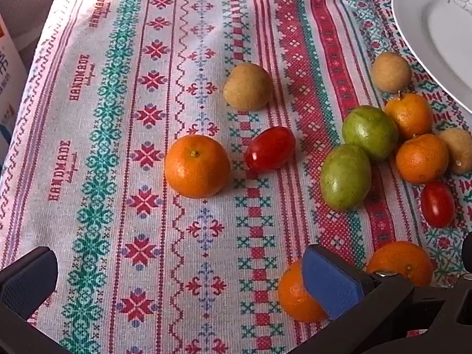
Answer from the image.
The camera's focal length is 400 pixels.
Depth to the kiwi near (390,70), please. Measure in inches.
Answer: 9.0 inches
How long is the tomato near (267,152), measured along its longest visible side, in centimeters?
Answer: 3.1 centimeters
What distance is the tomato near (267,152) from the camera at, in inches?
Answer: 8.2 inches
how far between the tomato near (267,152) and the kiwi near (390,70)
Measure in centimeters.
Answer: 10.5 centimeters
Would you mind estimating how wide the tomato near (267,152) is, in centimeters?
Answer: 2.1 centimeters
